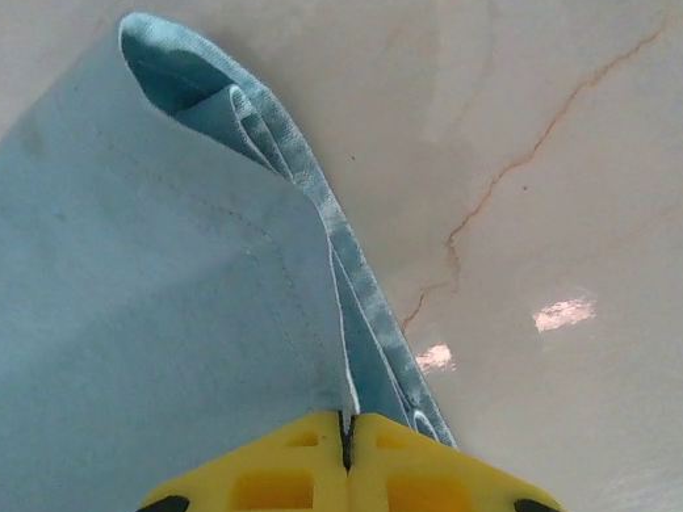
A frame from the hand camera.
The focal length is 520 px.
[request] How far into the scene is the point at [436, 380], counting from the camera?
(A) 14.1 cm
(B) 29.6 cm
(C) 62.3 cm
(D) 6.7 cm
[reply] (A) 14.1 cm
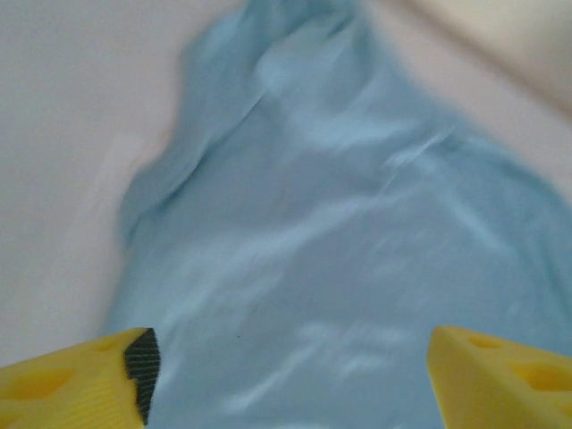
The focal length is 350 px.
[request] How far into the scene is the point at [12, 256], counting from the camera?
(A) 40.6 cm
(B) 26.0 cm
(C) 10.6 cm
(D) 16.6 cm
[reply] (B) 26.0 cm
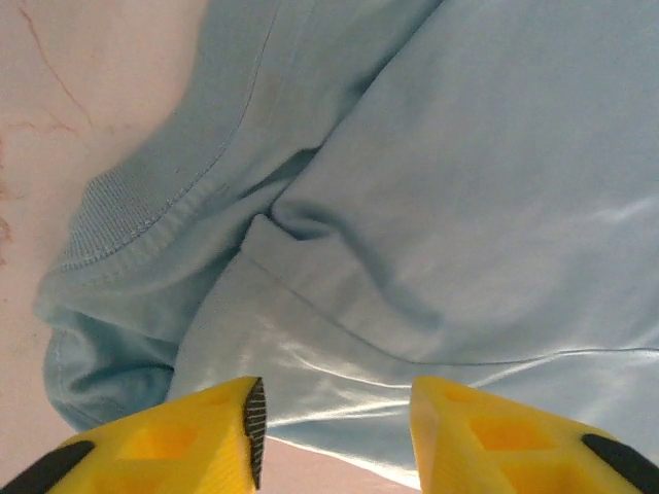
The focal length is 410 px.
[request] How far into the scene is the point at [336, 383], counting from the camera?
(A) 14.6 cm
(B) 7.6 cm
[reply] (A) 14.6 cm
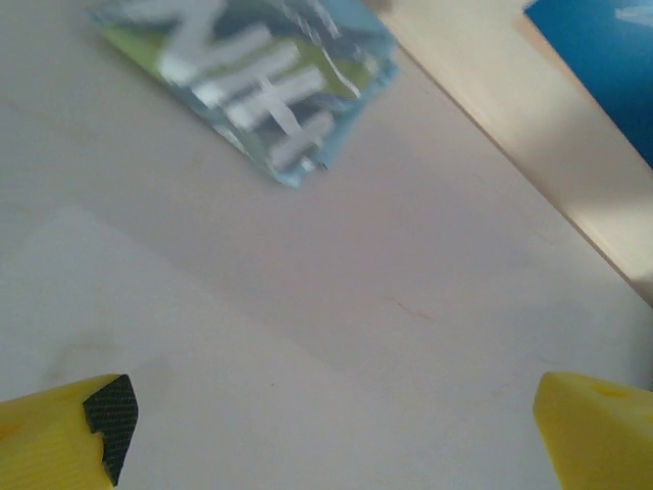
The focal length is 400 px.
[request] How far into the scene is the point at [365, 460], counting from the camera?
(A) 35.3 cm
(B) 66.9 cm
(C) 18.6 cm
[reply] (A) 35.3 cm
